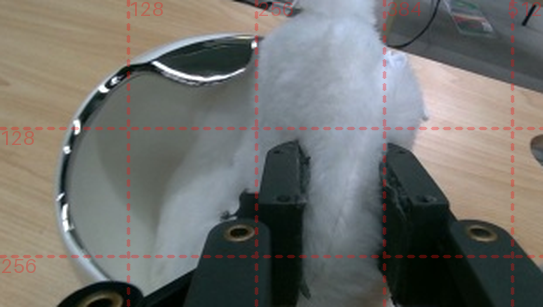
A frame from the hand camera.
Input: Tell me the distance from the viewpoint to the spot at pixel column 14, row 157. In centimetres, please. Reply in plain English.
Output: From the lens, the spot at pixel column 14, row 157 is about 25.7 cm away.
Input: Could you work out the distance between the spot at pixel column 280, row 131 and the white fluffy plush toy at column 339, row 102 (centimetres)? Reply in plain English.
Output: A string stretched from the spot at pixel column 280, row 131 to the white fluffy plush toy at column 339, row 102 would measure 1.9 cm.
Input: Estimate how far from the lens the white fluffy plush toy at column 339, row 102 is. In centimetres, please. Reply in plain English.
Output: Seen from the camera, the white fluffy plush toy at column 339, row 102 lies at a depth of 9.4 cm.
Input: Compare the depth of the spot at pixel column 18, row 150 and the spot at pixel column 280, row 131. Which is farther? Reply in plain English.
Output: Out of the spot at pixel column 18, row 150 and the spot at pixel column 280, row 131, the one further from the camera is the spot at pixel column 18, row 150.
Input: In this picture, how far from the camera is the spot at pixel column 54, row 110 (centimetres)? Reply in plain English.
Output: As far as I can tell, the spot at pixel column 54, row 110 is 28.6 cm from the camera.
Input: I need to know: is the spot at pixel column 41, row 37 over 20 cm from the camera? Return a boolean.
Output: true
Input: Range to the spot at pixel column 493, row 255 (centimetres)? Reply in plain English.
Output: The depth of the spot at pixel column 493, row 255 is 6.0 cm.
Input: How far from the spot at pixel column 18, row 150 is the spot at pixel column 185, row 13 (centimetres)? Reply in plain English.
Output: Between the spot at pixel column 185, row 13 and the spot at pixel column 18, row 150, the distance is 19.8 cm.
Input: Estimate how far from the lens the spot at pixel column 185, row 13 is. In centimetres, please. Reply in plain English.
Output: Measured from the camera, the spot at pixel column 185, row 13 is 38.0 cm away.
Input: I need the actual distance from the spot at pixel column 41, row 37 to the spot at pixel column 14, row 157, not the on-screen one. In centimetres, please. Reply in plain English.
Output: The 3D distance between the spot at pixel column 41, row 37 and the spot at pixel column 14, row 157 comes to 13.2 cm.
